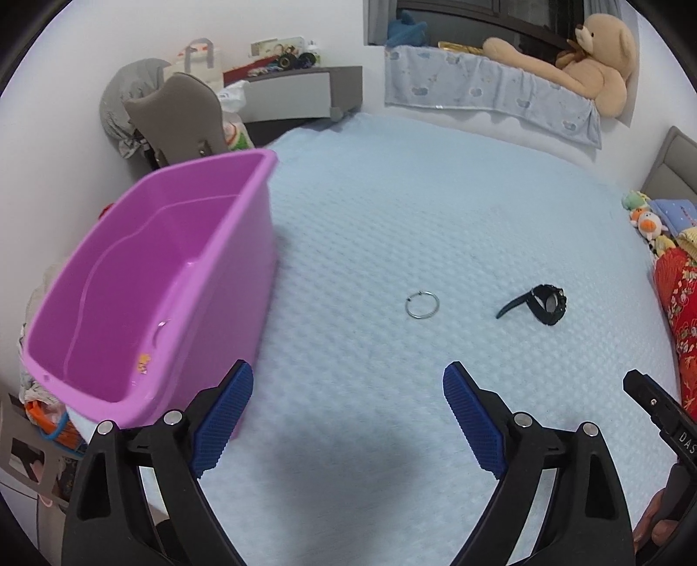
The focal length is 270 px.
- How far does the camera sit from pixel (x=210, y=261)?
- 6.6 in
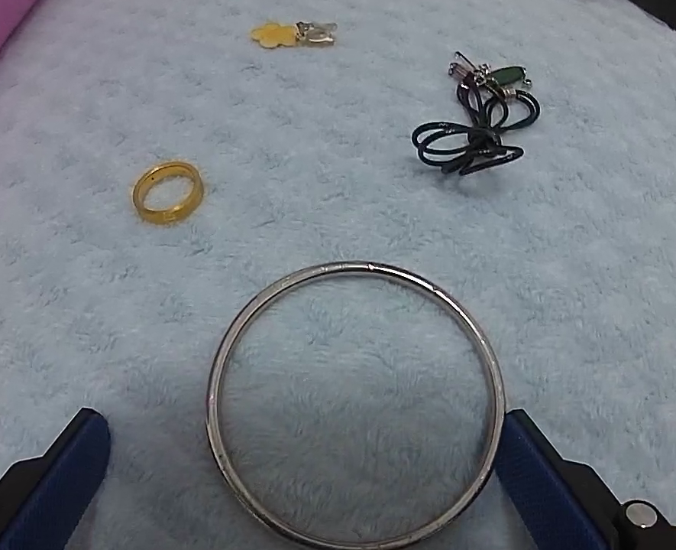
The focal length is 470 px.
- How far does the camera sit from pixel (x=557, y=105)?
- 6.6 in
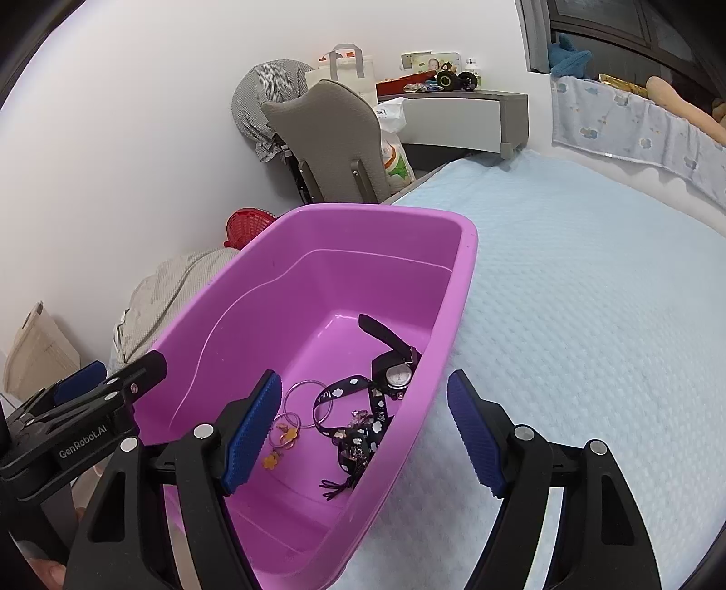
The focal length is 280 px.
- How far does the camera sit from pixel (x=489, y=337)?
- 14.6 in
